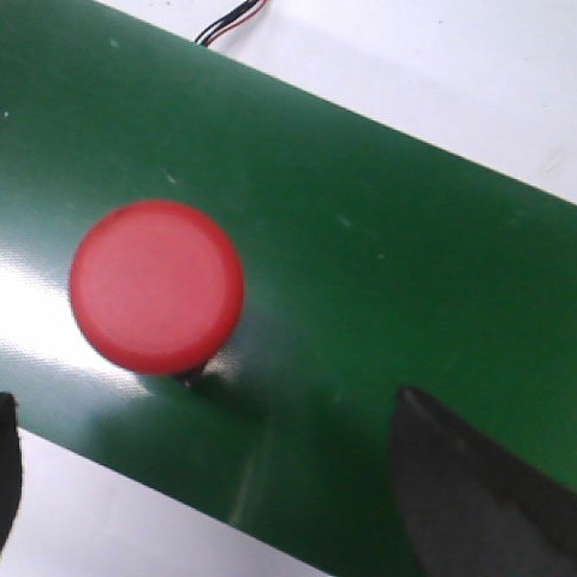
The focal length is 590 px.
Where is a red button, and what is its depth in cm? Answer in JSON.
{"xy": [155, 277], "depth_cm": 10.2}
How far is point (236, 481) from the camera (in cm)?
19.1
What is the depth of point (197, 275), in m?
0.102
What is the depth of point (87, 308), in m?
0.101
